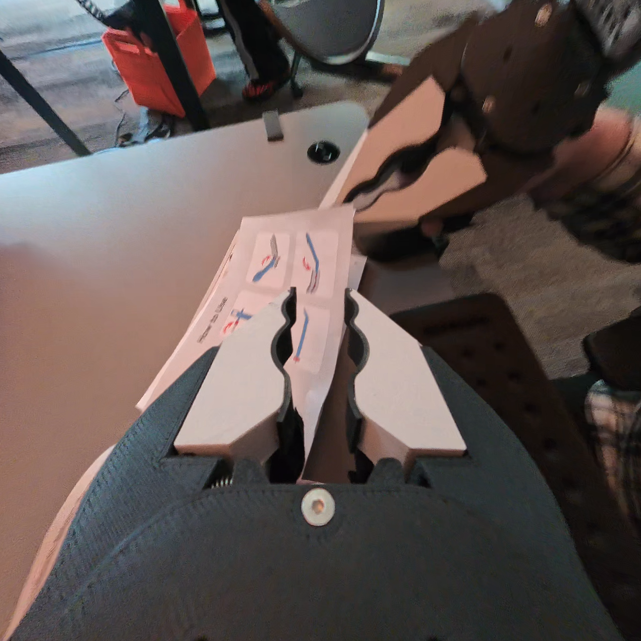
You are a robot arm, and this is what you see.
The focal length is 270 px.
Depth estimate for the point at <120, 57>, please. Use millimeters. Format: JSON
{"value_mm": 1243}
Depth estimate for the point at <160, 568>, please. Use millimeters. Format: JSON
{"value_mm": 42}
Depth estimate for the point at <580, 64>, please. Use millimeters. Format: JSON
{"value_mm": 130}
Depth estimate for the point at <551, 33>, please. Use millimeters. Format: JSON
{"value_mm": 130}
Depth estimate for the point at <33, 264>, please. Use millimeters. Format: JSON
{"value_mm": 254}
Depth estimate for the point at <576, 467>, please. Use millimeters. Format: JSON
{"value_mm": 161}
